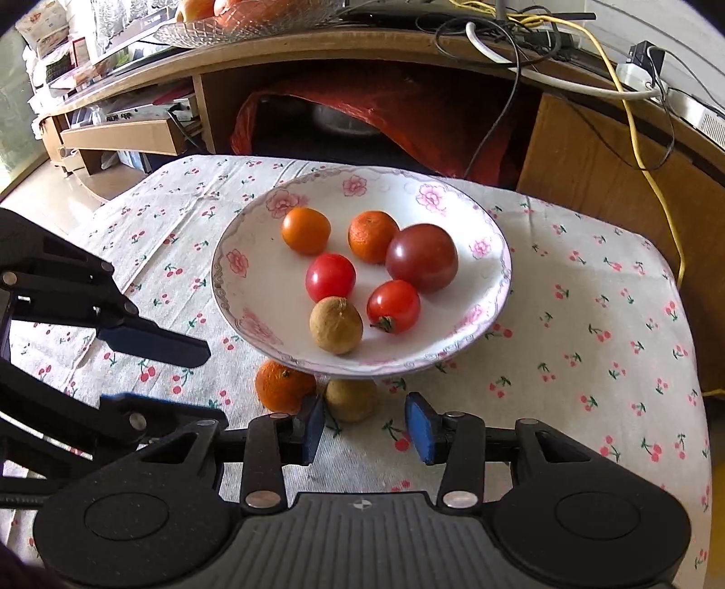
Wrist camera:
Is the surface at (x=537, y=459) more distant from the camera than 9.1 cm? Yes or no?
No
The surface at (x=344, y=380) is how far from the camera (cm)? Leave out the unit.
15.4
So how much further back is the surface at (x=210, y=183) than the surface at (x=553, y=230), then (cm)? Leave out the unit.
5.9
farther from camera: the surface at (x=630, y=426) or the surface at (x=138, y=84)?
surface at (x=138, y=84)
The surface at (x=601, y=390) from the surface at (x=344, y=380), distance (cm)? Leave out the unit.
15.2
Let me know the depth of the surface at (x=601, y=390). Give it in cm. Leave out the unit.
16.3
